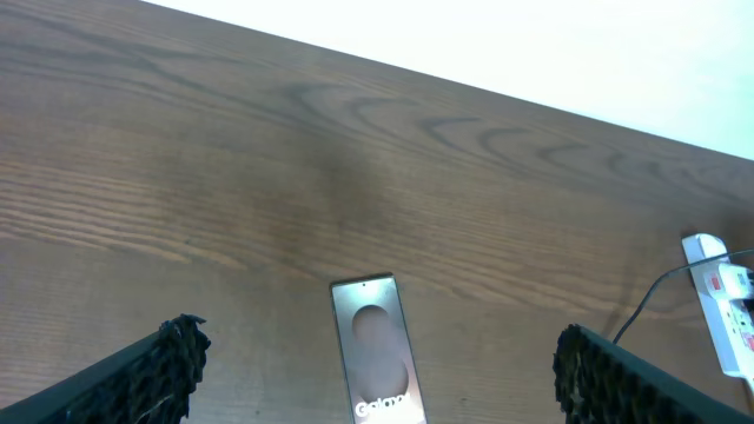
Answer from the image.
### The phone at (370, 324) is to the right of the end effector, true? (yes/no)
No

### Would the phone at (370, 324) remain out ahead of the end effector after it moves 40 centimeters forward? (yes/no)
No

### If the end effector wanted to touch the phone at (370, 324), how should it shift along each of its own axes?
1.1 centimeters left, 22.9 centimeters down and 25.8 centimeters forward

